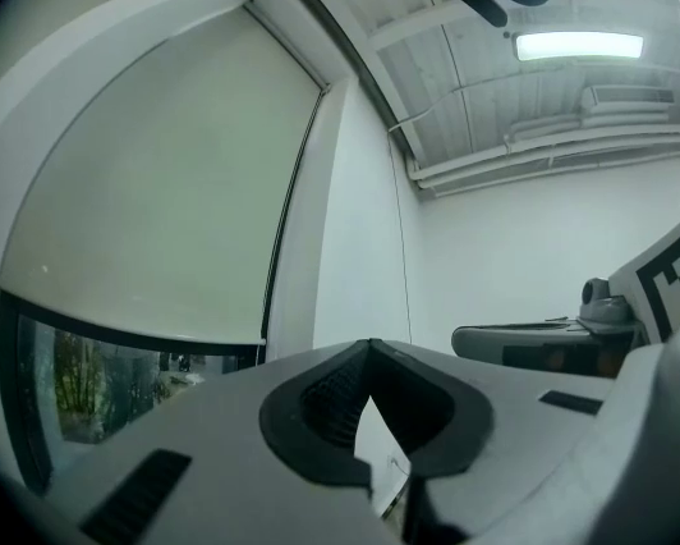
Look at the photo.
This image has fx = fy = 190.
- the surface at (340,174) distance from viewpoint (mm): 673
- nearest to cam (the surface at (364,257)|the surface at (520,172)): surface at (364,257)
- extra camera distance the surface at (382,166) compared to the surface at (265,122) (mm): 445
